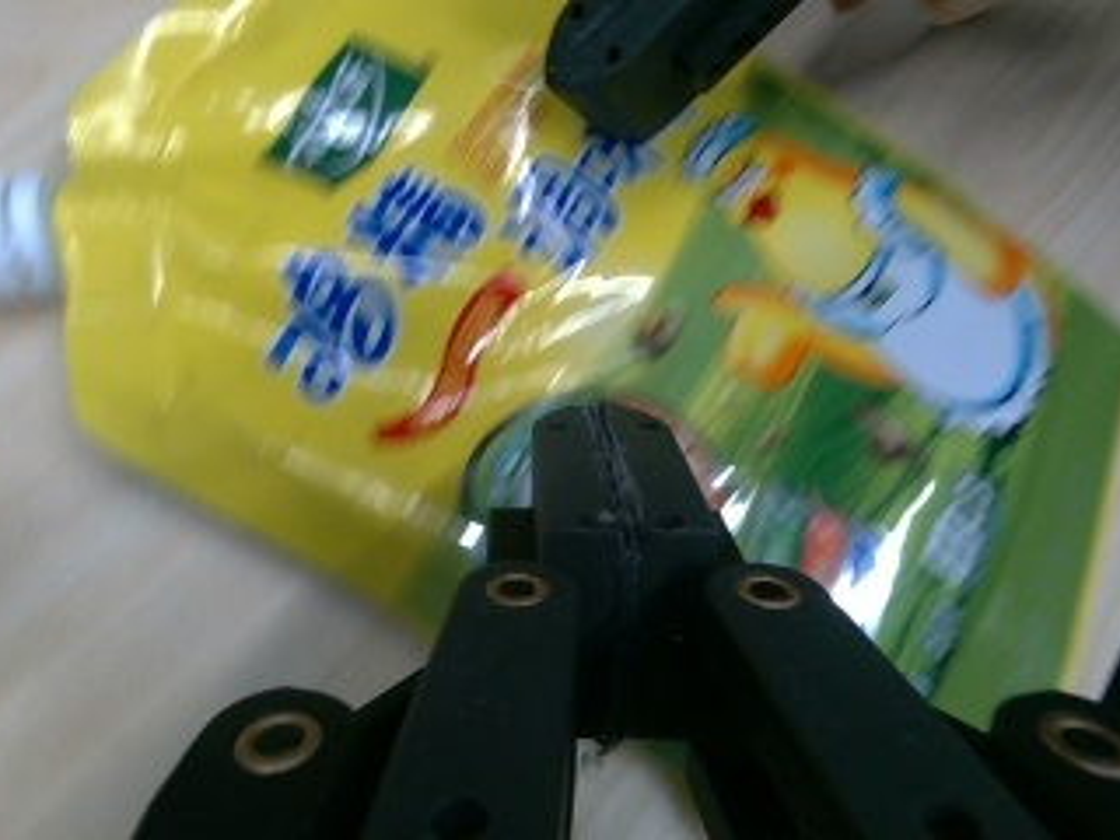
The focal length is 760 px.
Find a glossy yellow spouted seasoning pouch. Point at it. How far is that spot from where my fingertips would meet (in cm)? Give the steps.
Where the fingertips would meet: pixel (593, 470), depth ≈ 11.4 cm
Glossy yellow spouted seasoning pouch: pixel (386, 267), depth ≈ 13.3 cm
Forward = object depth − fingertip depth = 13.3 − 11.4 = 1.9 cm
Right of the fingertips ≈ -3.4 cm
Down from the fingertips ≈ -3.4 cm
Distance = √(forward² + right² + down²) = √(1.9² + (-3.4)² + (-3.4)²) = 5.2 cm
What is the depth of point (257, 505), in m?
0.125
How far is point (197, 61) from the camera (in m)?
0.145
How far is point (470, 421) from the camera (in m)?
0.123
